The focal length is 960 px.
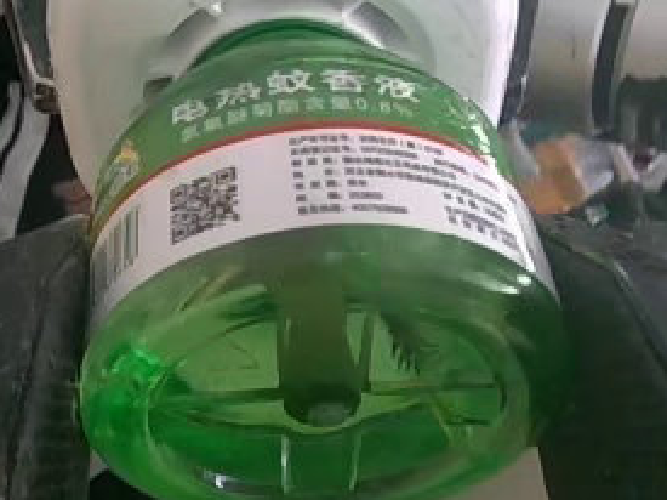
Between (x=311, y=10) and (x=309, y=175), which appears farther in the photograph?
(x=311, y=10)

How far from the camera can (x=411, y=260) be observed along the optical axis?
70 millimetres

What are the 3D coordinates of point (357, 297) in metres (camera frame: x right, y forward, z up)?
(0.002, 0.071, -0.003)

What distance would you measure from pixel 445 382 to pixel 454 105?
0.94 inches

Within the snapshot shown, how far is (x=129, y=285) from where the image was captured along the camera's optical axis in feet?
0.24

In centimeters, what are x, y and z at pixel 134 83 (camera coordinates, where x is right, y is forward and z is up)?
(-2.2, 10.3, 1.8)

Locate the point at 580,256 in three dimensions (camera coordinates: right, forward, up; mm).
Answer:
(20, 81, 0)

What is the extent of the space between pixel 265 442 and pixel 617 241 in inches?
1.33

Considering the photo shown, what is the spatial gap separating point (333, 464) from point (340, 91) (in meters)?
0.03

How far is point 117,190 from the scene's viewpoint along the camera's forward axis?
82mm

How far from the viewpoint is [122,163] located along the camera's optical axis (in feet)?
0.28

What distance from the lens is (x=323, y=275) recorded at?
0.229ft

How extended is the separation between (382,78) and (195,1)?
0.086ft

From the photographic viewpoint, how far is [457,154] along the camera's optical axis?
3.11 inches

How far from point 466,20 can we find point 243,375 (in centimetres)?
4.7

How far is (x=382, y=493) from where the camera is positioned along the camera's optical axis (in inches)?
3.56

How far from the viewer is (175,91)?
8.5 centimetres

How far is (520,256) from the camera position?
0.248 ft
